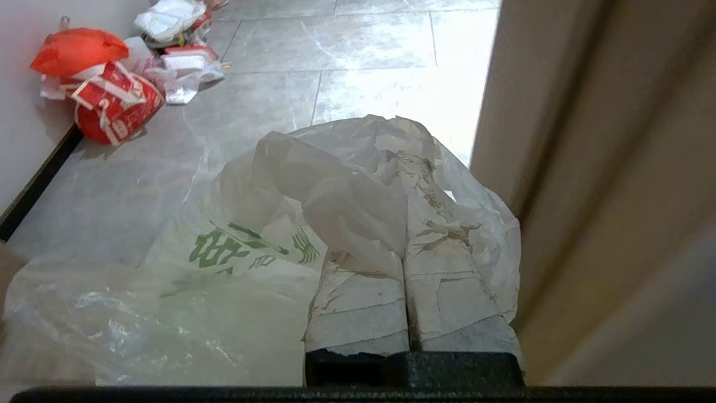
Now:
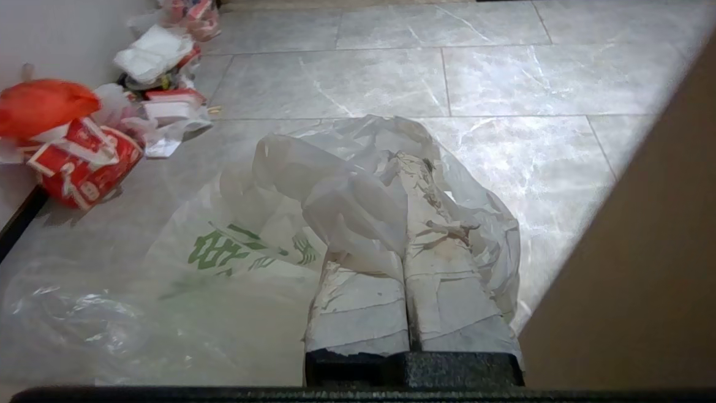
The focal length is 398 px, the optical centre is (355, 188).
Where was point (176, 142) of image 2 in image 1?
[193, 91]
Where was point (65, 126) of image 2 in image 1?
[102, 66]
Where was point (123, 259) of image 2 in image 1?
[152, 182]
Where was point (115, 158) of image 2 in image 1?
[143, 98]
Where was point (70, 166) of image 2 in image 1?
[105, 102]
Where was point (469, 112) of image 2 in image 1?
[455, 64]
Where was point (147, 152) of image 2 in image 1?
[167, 99]
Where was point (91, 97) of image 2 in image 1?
[121, 45]
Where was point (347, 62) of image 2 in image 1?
[345, 25]
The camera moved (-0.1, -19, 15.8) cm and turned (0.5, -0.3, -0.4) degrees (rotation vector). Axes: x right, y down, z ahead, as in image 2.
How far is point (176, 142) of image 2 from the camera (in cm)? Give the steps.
Match in image 1: (193, 91)
Lens distortion: small
Corrected for the turn = (193, 91) rotated by (-0.5, 0.3, 0.4) degrees = (196, 94)
Shift in y = 94 − 142 = -48 px
Pixels from centre = 94 − 188 = -94 px
Depth = (focal length × move down − pixels from centre × move ahead) ÷ shift = (398 × (-19) − (-94) × 15.8) ÷ (-48) = (-7562 − (-1485.2)) ÷ (-48) = -6076.8 ÷ (-48) = 126.6 cm
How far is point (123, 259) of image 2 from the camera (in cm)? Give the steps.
Match in image 1: (152, 182)
Lens distortion: small
Corrected for the turn = (152, 182) rotated by (-0.5, 0.3, 0.4) degrees = (155, 184)
Shift in y = 184 − 259 = -75 px
Pixels from centre = 184 − 188 = -4 px
Depth = (focal length × move down − pixels from centre × move ahead) ÷ shift = (398 × (-19) − (-4) × 15.8) ÷ (-75) = (-7562 − (-63.2)) ÷ (-75) = -7498.8 ÷ (-75) = 100.0 cm
